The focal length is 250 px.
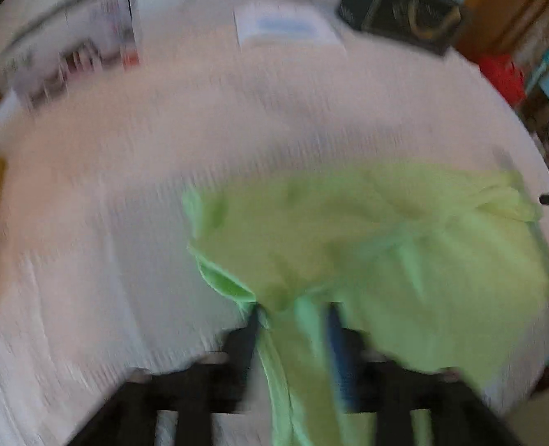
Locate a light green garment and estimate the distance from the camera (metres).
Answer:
(397, 246), 0.190 metres

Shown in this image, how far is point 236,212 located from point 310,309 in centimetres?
8.9

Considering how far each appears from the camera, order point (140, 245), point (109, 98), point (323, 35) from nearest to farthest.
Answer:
point (140, 245), point (109, 98), point (323, 35)

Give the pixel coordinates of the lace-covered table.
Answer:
[109,180]

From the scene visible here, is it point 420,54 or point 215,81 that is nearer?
point 215,81

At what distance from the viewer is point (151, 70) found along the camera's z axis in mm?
255

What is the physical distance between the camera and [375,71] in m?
0.310

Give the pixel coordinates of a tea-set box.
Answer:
[77, 61]

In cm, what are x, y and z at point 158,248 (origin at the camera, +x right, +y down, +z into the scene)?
(-8.9, 1.8, 17.8)

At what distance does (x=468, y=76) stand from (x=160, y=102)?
68.8 centimetres

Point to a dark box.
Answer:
[401,12]

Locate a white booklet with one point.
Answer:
(286, 26)

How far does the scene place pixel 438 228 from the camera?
0.210 meters

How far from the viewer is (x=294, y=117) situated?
24.3 cm

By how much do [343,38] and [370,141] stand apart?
0.257 metres

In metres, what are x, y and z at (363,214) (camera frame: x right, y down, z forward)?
(0.074, -0.008, 0.204)

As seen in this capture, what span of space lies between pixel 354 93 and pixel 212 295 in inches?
10.89

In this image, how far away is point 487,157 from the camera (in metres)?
0.287

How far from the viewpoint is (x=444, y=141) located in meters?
0.273

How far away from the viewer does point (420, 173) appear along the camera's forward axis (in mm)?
239

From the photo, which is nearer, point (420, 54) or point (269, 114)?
point (269, 114)

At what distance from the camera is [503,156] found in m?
0.305
